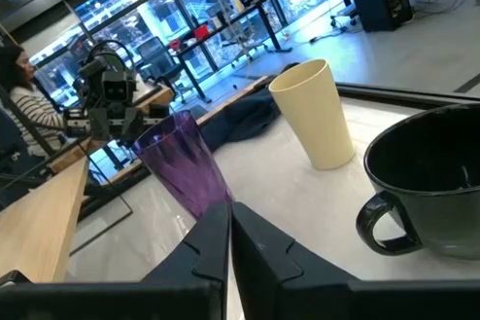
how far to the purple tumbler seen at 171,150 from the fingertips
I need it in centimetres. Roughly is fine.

27 cm

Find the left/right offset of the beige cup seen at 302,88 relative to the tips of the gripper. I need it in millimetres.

right: 102 mm

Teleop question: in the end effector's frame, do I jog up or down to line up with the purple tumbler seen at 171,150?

down

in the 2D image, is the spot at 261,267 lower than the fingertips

yes

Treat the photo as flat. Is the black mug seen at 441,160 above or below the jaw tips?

above

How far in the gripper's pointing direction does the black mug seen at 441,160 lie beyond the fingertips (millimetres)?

158 mm

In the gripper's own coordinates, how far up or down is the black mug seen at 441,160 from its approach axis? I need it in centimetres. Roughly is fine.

down: 4 cm

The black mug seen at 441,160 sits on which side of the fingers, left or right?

right

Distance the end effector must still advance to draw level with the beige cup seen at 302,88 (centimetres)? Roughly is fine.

28 cm

